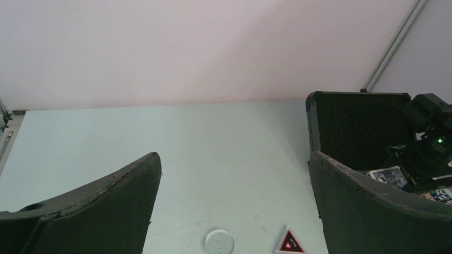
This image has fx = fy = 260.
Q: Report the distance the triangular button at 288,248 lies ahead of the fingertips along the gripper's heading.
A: Approx. 2.3 inches.
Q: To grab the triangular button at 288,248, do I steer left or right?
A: Right.
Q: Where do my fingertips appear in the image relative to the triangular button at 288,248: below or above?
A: Above.
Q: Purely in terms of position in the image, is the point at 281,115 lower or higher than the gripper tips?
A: Higher.
